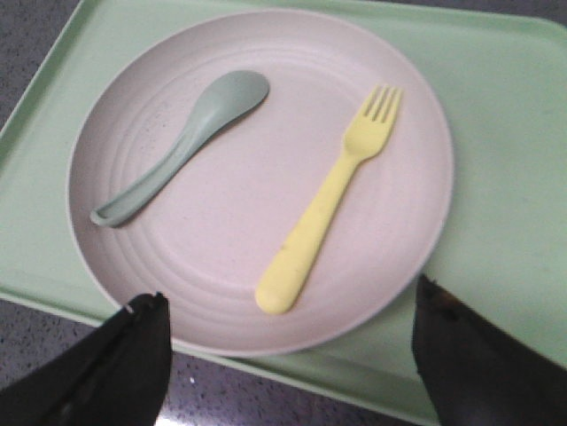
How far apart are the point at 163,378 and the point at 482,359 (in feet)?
0.245

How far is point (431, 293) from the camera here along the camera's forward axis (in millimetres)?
106

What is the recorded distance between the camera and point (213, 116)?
286 mm

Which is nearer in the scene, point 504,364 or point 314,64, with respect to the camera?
point 504,364

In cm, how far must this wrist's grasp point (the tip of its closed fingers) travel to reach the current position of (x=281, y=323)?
11.6

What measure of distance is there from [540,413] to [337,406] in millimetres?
177

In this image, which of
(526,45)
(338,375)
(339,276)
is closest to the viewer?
(338,375)

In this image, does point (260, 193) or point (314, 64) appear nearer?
point (260, 193)

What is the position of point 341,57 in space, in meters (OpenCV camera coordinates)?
(0.041, -0.098, 0.297)

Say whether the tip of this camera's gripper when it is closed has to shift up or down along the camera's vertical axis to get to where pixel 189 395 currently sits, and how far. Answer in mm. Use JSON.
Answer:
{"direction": "down", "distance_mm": 70}

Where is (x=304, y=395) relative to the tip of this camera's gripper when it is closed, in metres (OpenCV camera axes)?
(0.009, 0.067, 0.110)

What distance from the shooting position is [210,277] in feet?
0.836

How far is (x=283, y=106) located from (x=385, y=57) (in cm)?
7.2

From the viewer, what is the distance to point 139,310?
101 millimetres

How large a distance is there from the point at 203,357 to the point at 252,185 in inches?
4.12

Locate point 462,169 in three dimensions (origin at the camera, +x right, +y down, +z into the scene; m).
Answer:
(0.110, -0.020, 0.266)

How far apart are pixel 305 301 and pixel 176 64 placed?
0.187 metres

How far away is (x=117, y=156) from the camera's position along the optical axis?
28.5cm

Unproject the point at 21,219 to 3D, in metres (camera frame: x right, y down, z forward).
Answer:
(-0.168, 0.011, 0.286)

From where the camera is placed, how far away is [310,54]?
0.305 m

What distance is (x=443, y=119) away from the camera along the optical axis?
24.8cm

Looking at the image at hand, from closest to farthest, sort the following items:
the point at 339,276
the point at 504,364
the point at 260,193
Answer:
the point at 504,364 → the point at 339,276 → the point at 260,193

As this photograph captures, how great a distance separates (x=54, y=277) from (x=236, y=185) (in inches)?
4.84

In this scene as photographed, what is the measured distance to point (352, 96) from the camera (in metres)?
0.296

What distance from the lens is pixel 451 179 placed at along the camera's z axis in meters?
0.232

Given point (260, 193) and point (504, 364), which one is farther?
point (260, 193)

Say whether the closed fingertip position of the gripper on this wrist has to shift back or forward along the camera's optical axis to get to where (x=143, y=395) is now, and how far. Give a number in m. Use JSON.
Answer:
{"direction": "back", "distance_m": 0.018}
